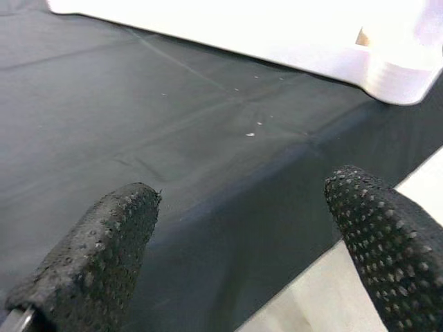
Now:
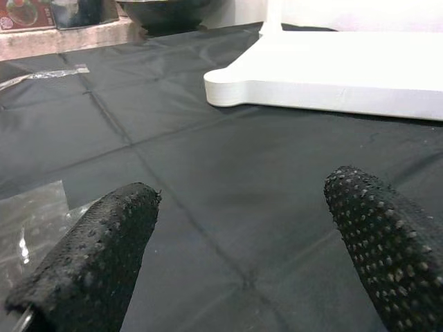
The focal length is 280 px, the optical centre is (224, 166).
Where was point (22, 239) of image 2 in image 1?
out of view
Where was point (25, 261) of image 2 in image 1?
out of view
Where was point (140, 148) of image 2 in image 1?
out of view
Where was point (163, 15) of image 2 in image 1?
out of view
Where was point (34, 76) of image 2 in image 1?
out of view
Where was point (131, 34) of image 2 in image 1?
out of view
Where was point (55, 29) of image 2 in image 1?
out of view
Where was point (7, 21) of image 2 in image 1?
out of view
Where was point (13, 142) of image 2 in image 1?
out of view
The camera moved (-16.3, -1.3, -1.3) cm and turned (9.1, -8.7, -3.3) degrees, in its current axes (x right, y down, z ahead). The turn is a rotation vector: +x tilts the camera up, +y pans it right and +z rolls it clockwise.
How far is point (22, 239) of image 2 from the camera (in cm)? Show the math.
In image 1: out of view, so can't triangulate
Depth by eye ≈ 17.5 cm
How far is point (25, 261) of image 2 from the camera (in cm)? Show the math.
In image 1: out of view, so can't triangulate
Depth by eye ≈ 16.1 cm
